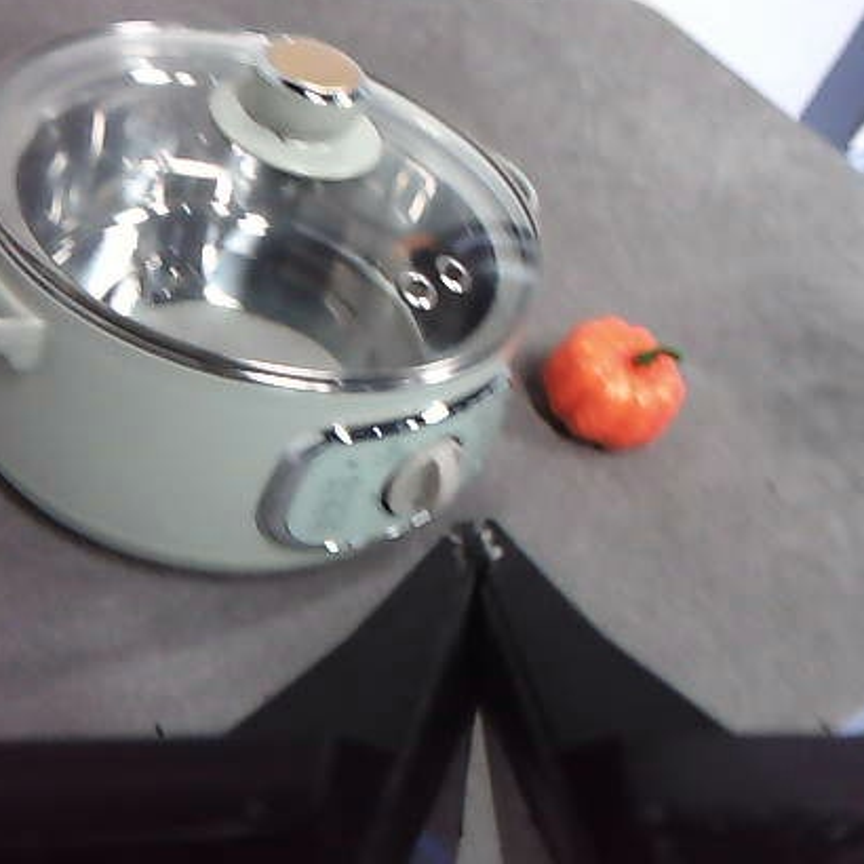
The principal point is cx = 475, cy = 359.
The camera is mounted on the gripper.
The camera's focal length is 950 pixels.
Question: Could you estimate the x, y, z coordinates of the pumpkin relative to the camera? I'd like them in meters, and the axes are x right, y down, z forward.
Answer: (0.082, 0.016, 0.544)

